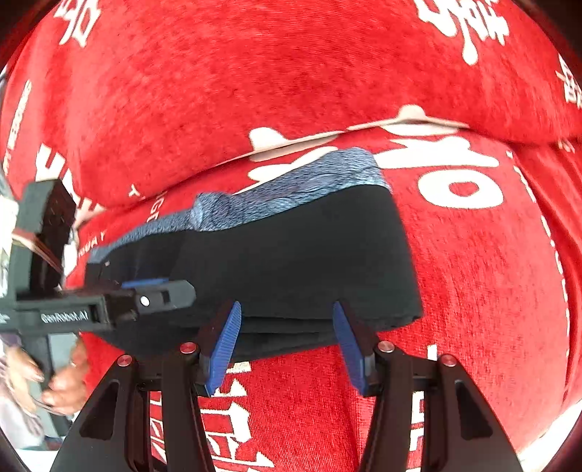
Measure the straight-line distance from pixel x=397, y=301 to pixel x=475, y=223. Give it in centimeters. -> It's about 14.0 cm.
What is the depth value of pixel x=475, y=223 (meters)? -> The depth is 0.178 m.
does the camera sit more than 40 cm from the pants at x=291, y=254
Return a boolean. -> false
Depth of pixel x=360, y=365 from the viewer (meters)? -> About 0.067 m from the camera.
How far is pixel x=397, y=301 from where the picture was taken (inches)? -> 5.6 in, roughly.
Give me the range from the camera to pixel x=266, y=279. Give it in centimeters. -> Roughly 17.3 cm.
